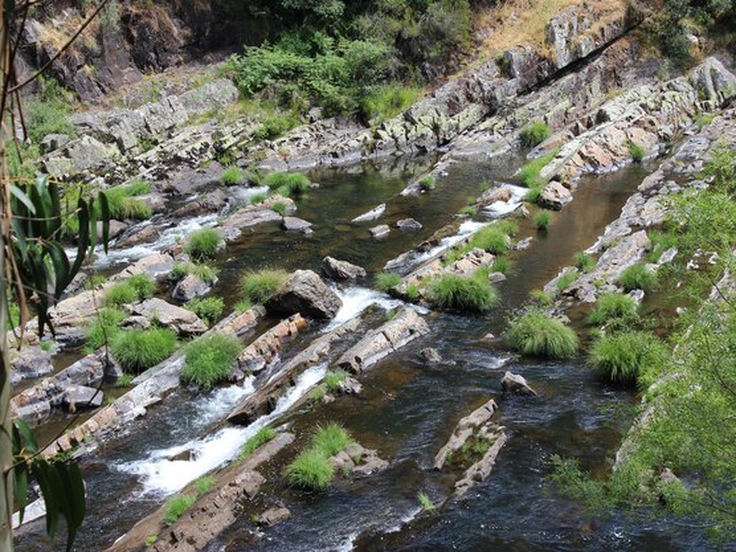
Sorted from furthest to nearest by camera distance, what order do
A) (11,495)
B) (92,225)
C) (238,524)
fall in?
(238,524) → (92,225) → (11,495)

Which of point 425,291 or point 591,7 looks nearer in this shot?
point 425,291

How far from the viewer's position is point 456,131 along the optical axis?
38708 millimetres

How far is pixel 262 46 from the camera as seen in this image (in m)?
41.0

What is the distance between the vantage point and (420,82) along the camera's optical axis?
41253 millimetres

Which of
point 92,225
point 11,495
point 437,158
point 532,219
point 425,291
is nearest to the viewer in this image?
point 11,495

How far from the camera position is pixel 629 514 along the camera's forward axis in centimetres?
970

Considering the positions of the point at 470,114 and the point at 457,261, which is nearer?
the point at 457,261

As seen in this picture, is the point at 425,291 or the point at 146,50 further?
the point at 146,50

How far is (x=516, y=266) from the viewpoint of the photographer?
20749mm

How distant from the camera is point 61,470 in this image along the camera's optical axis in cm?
304

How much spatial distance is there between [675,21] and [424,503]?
37.0 m

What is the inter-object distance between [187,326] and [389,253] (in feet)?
24.3

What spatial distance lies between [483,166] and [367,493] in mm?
23979

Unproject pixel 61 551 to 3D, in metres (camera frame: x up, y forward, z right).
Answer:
(-3.85, 10.30, -4.28)

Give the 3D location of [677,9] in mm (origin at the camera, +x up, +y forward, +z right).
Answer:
(14206, 39680, 16502)

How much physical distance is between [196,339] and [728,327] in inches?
453

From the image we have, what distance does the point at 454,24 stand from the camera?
41586 mm

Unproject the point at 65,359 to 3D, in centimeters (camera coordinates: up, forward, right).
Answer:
(-184, 1627, -668)

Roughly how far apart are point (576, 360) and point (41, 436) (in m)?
10.4

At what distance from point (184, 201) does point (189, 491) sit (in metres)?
18.7

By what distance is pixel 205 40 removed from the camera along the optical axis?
4165 centimetres

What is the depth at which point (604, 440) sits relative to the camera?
39.9 ft
